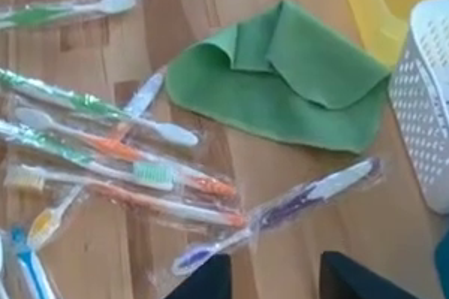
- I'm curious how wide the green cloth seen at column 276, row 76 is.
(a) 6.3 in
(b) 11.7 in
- a
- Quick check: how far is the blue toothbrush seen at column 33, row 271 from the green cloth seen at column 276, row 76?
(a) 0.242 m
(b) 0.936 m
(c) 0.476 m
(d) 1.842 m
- a
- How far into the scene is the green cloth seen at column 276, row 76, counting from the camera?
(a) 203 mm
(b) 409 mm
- b
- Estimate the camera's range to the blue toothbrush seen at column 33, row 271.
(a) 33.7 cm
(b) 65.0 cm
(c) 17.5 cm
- a
